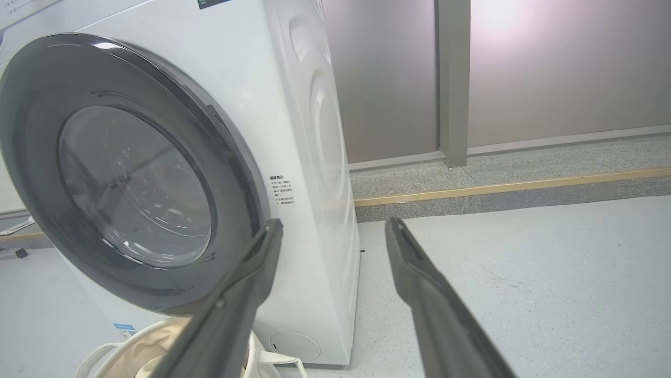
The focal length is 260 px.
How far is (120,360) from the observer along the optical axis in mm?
477

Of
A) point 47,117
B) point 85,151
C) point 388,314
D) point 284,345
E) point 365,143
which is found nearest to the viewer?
point 47,117

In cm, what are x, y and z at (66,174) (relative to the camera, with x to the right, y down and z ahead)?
(-49.2, -2.8, 45.4)

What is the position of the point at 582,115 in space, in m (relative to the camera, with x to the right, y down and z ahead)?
(1.132, -0.337, 1.133)

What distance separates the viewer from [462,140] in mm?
1196

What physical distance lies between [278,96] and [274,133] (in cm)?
5.0

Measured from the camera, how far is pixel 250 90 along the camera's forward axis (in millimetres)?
340

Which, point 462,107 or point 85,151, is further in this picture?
point 462,107

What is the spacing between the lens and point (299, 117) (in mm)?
380

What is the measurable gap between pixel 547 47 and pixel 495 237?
83.8cm

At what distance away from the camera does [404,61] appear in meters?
1.16

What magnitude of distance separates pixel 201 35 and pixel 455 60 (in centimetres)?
106.5

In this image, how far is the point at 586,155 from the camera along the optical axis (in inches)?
43.48

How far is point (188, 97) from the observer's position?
0.32 meters

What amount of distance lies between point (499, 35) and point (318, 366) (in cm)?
135.3

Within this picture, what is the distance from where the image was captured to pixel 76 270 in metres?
0.56

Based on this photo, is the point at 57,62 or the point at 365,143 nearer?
the point at 57,62

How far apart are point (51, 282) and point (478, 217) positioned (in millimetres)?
1956

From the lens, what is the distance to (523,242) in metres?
0.86

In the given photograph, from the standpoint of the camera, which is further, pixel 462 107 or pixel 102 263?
pixel 462 107

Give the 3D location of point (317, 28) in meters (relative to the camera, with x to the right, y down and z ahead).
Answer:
(-0.037, -0.349, 0.557)

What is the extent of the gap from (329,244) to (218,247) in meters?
0.19

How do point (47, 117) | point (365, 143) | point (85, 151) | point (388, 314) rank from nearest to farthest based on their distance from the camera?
point (47, 117), point (85, 151), point (388, 314), point (365, 143)
